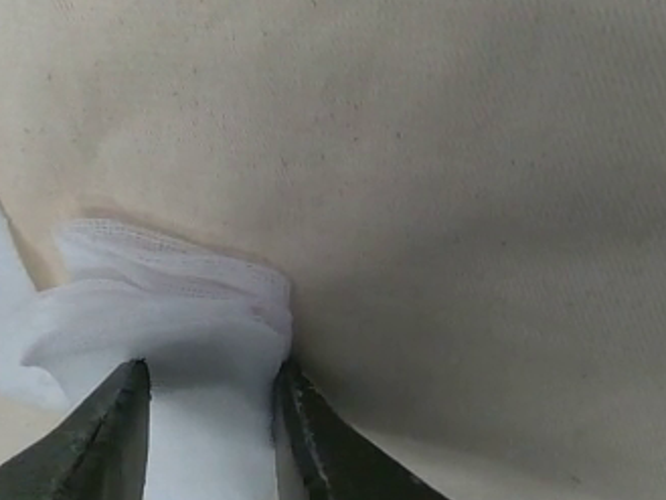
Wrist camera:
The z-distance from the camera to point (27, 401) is 191 mm.
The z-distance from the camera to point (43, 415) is 194 mm.
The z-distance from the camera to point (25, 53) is 121 mm.
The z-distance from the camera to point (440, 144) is 103 mm.
